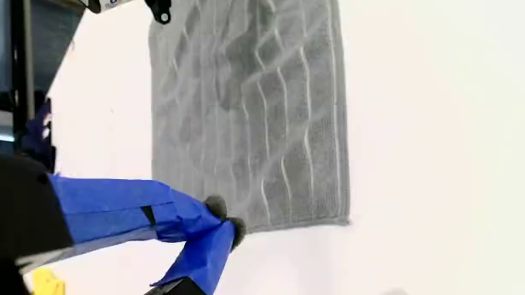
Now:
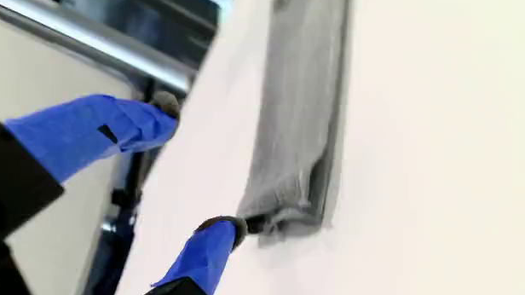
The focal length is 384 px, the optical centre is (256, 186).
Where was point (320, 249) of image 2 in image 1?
[349, 174]
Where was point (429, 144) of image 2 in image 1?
[472, 75]
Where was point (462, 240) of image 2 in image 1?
[507, 167]
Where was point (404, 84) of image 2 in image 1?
[440, 8]
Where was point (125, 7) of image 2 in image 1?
out of view
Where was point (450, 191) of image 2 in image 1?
[495, 122]
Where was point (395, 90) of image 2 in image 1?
[430, 13]
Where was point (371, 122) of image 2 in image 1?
[401, 46]
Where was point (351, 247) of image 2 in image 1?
[386, 173]
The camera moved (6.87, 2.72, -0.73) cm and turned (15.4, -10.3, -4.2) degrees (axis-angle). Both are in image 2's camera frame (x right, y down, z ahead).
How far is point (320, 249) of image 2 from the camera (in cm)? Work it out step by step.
Same point in image 1: (349, 174)
Lens distortion: small
Without the rotation = (349, 174) rotated by (-15.4, 10.3, 4.2) degrees = (428, 292)
Parallax in x = 428 - 320 = 108 px
Pixels from centre = 428 - 256 = 172 px
Depth = (focal length × move right - pixels from centre × move ahead) / parallax = (384 × 6.87 - 172 × (-0.73)) / 108 = (2638.08 - (-125.56)) / 108 = 2763.64 / 108 = 25.6 cm
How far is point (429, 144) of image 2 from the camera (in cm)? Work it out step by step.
Same point in image 1: (472, 75)
Lens distortion: small
Without the rotation = (472, 75) rotated by (-15.4, 10.3, 4.2) degrees = (568, 194)
Parallax in x = 568 - 429 = 139 px
Pixels from centre = 568 - 256 = 312 px
Depth = (focal length × move right - pixels from centre × move ahead) / parallax = (384 × 6.87 - 312 × (-0.73)) / 139 = (2638.08 - (-227.76)) / 139 = 2865.84 / 139 = 20.6 cm
